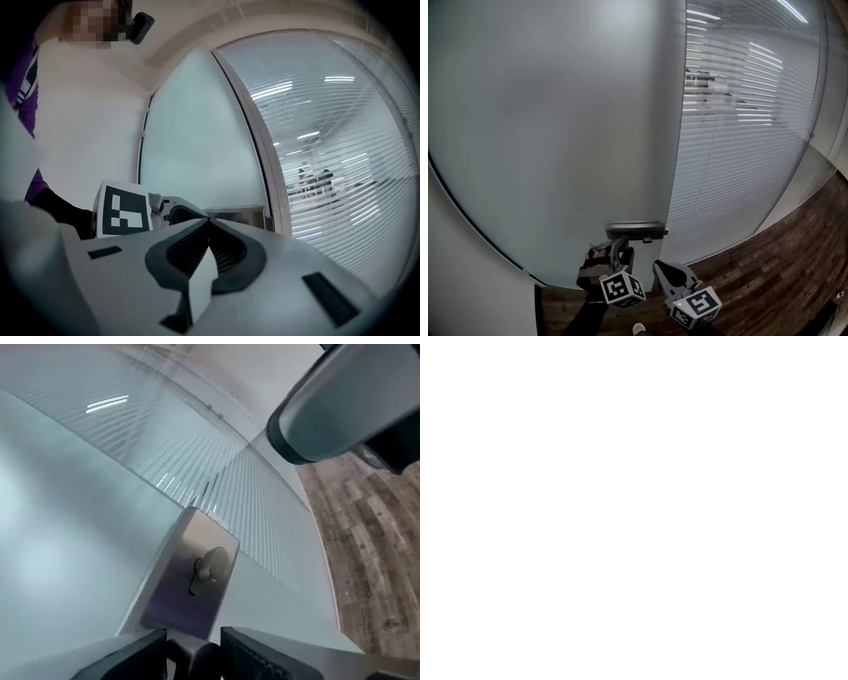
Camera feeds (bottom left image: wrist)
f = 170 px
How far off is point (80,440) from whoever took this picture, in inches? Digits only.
12.6

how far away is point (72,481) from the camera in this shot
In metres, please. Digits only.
0.257

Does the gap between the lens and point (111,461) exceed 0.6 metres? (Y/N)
N.

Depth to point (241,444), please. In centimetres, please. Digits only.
104.4

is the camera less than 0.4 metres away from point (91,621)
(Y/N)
Y.

